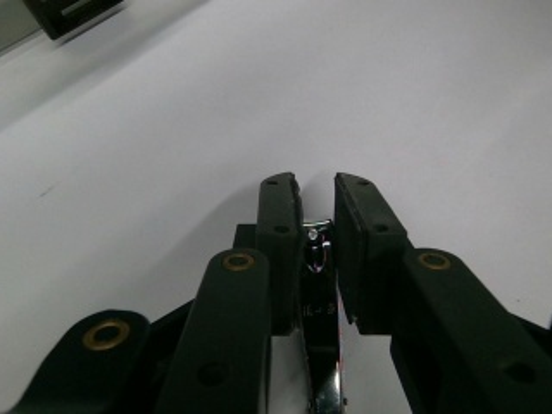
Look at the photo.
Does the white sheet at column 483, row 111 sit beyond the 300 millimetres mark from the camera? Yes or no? no
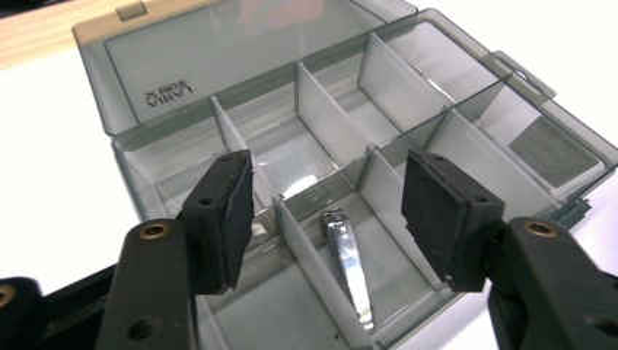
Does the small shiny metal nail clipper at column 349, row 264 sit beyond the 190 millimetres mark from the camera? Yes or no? no
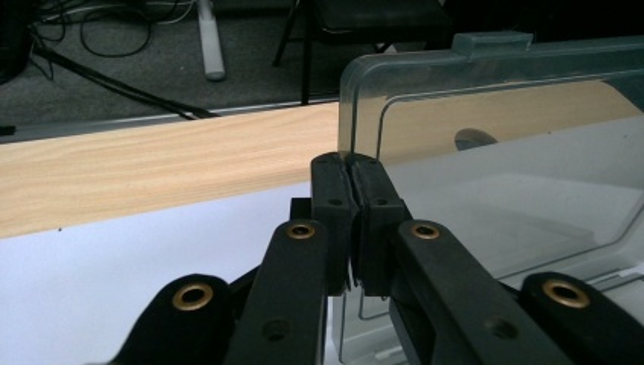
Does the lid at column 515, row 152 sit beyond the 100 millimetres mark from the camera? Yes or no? yes
